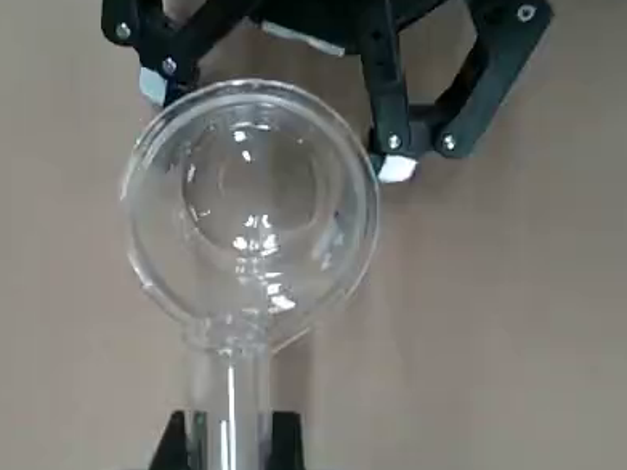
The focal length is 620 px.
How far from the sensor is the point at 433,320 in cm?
29.6

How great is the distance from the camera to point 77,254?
279 millimetres

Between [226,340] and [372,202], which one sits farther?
[372,202]

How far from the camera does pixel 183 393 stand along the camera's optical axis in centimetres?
29.2

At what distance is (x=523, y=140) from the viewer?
28.7cm

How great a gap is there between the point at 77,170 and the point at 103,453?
0.14 metres

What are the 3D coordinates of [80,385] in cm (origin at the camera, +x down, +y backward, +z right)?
(7.2, -28.8, -11.1)

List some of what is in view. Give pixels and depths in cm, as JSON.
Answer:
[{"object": "test tube", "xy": [230, 411], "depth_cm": 13.9}]

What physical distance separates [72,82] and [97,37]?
2.2cm

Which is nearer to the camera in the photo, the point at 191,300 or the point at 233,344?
the point at 233,344

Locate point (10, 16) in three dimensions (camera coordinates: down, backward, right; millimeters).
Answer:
(-95, -262, -132)

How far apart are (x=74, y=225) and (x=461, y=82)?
0.18 m

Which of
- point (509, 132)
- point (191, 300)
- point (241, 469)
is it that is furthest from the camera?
point (509, 132)

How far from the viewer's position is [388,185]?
0.28 metres

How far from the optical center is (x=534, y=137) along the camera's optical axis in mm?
287

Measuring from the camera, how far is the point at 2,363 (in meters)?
0.28

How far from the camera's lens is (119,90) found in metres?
0.27

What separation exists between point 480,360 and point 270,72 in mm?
165
